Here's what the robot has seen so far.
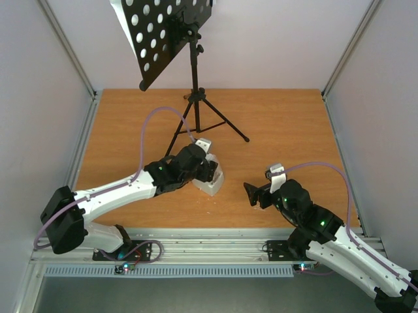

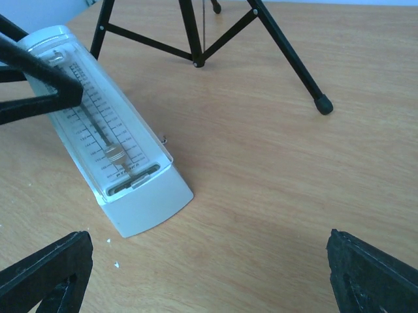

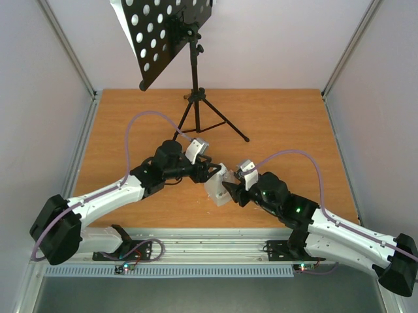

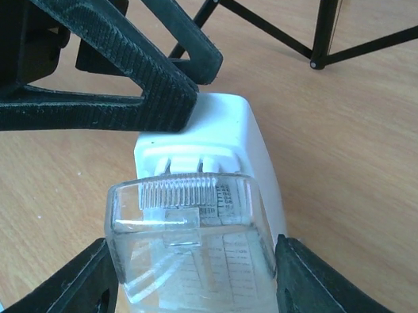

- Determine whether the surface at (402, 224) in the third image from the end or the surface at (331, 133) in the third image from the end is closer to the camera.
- The surface at (402, 224) in the third image from the end.
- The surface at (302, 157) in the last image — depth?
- 333 mm.
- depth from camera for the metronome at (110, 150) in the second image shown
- 215 mm.
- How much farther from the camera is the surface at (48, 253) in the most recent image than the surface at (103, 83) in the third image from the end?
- 105 mm.
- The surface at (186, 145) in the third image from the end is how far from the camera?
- 356 mm.
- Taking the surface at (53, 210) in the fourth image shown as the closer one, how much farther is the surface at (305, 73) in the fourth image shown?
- 89 mm.
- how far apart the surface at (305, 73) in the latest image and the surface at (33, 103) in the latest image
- 382 mm.
